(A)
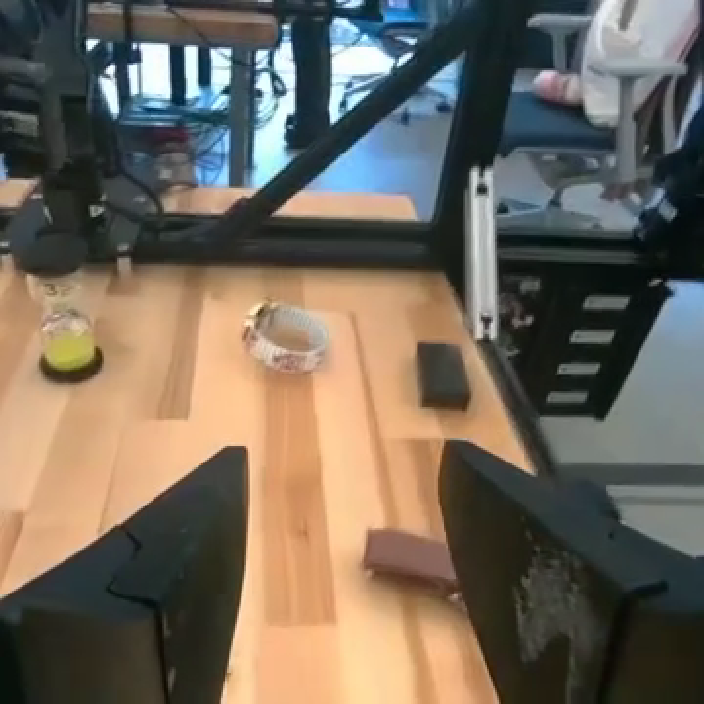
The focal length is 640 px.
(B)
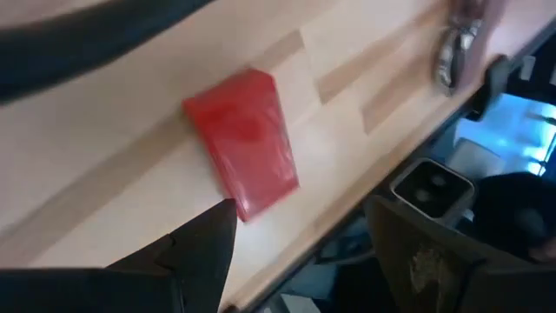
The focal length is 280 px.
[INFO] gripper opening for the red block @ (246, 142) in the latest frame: 1.3 inches
